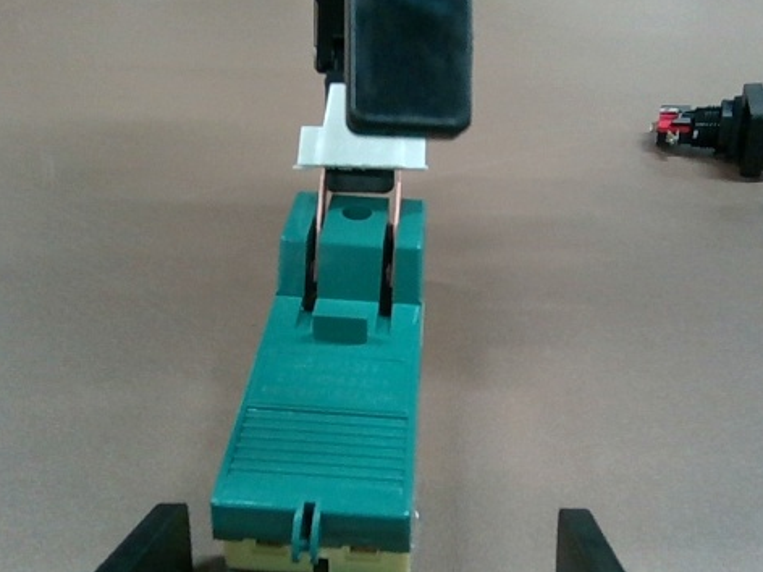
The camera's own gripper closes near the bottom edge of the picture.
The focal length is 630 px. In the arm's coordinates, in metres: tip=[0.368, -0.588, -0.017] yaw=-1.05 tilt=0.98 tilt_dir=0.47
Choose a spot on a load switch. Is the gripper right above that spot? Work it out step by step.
Load switch: at (325, 430)
Where the gripper would land: (374, 544)
Error right in the image ≈ -0.012 m
Error up in the image ≈ 0.007 m
Image right, in the arm's axes = (cos(yaw), sin(yaw)) = (cos(-1.05), sin(-1.05)) = (0.498, -0.867)
Image up, in the arm's axes = (-sin(yaw), cos(yaw)) = (0.867, 0.498)
Move = error right × image right + error up × image up = -0.012 × (0.498, -0.867) + 0.007 × (0.867, 0.498) = (0.000, 0.014) m
Target = tip + move = (0.368, -0.588) + (0.000, 0.014) = (0.368, -0.574) m
Distance to move = √(0.000² + 0.014²) = 0.014 m
Lined up (within 0.02 m)? 0.014 < 0.02, so yes
